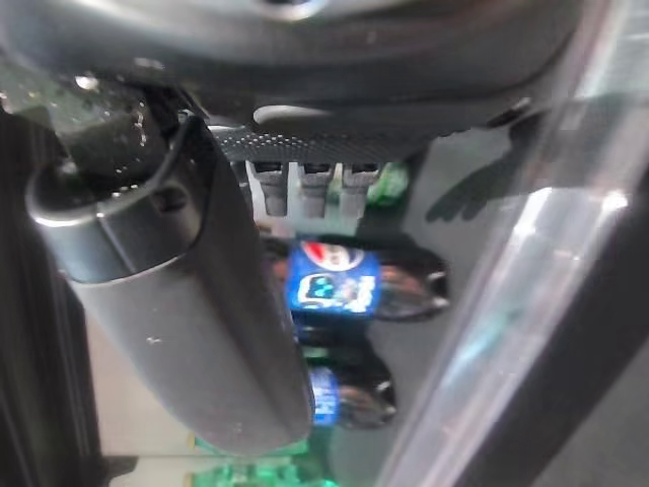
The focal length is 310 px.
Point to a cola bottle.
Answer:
[350, 279]

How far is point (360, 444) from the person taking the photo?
364mm

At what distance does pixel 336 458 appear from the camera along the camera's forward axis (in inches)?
14.36

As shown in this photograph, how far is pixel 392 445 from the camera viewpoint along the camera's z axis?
0.353m

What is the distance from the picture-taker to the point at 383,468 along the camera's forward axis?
352mm

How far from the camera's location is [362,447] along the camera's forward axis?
36.2 cm
